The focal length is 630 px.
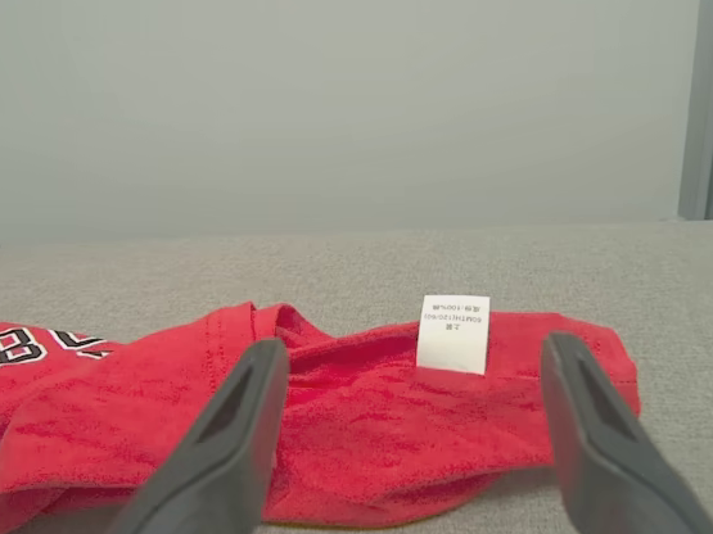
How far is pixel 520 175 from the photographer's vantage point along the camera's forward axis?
73.9 centimetres

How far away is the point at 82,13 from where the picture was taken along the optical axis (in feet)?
2.52

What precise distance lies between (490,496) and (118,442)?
0.13 m

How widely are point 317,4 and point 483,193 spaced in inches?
11.06

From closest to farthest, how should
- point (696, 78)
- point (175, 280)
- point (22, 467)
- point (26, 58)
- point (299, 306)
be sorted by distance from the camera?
point (22, 467), point (299, 306), point (175, 280), point (696, 78), point (26, 58)

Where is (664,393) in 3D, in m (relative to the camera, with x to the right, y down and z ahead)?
(0.133, 0.055, 0.261)

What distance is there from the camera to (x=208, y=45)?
75.3 centimetres

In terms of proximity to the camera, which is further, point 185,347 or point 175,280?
point 175,280

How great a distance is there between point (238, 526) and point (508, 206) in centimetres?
71.6

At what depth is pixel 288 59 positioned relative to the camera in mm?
739

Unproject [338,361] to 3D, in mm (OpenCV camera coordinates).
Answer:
(-7, 37, 246)

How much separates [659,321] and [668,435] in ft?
0.28

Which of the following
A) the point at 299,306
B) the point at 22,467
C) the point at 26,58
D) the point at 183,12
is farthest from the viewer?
the point at 26,58

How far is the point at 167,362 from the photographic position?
0.786ft

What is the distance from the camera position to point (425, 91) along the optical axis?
0.72m

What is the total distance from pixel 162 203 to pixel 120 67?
0.574 feet

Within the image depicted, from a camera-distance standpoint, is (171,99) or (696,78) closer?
(696,78)

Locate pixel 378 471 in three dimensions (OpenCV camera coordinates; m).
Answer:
(0.008, 0.072, 0.218)

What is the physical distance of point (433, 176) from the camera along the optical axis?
2.508 ft

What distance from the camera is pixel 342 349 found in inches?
9.58

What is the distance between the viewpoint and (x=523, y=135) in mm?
717
